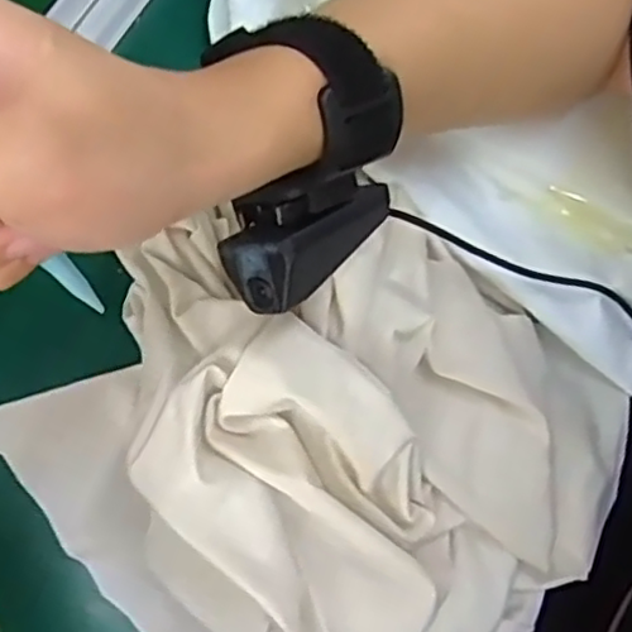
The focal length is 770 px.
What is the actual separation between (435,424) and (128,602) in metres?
0.148

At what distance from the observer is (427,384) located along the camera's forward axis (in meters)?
0.343

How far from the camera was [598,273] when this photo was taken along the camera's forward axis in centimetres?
36.8

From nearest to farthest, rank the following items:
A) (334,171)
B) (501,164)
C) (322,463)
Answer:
1. (334,171)
2. (322,463)
3. (501,164)

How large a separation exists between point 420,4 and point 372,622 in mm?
232

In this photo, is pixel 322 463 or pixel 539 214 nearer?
pixel 322 463

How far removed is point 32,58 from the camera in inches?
6.42

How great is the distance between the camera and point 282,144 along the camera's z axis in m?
0.218

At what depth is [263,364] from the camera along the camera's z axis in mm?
293

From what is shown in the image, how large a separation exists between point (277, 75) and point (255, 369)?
11.7 cm

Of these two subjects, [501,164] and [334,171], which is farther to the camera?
[501,164]

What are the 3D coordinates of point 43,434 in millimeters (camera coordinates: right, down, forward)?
(-121, 51, 334)

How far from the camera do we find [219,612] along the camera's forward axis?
12.69 inches

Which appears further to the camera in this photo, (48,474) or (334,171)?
(48,474)

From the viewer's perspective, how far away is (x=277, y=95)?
0.215 metres

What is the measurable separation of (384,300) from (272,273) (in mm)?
86

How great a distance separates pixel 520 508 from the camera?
33.7cm

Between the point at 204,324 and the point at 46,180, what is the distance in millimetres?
168

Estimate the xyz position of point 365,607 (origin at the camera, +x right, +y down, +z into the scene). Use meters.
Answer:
(0.017, 0.111, 0.321)

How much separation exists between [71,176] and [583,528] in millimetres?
285

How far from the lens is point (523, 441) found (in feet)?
1.116

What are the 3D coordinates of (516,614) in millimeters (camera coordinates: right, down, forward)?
(79, 120, 349)

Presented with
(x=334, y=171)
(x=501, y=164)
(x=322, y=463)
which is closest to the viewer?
(x=334, y=171)
